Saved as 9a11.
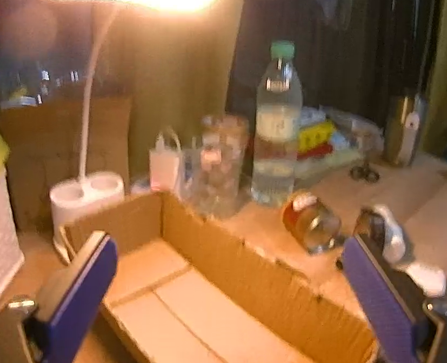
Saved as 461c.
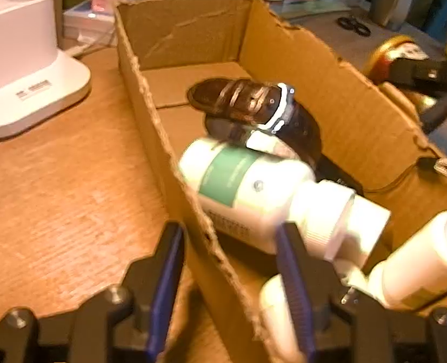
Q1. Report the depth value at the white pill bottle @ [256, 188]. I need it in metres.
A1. From the viewpoint of this photo, the white pill bottle @ [256, 188] is 0.133 m away.

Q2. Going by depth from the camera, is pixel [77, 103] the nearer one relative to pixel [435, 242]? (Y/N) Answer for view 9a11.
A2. Y.

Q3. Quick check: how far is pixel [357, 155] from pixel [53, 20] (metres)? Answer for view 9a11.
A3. The segment joining pixel [357, 155] and pixel [53, 20] has a length of 0.622 m.

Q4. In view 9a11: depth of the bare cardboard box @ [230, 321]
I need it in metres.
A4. The camera sees the bare cardboard box @ [230, 321] at a depth of 0.289 m.

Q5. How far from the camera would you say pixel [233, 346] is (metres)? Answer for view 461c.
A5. From where the picture was taken, pixel [233, 346] is about 0.119 m away.

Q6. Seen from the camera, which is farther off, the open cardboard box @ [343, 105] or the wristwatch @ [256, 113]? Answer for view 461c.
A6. Of the pair the open cardboard box @ [343, 105] and the wristwatch @ [256, 113], the one farther out is the open cardboard box.

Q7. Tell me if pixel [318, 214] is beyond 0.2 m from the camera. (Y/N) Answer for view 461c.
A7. N.

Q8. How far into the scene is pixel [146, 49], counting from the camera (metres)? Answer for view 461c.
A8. Pixel [146, 49] appears at a camera distance of 0.248 m.

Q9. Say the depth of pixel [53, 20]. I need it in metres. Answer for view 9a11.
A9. The camera is separated from pixel [53, 20] by 0.362 m.

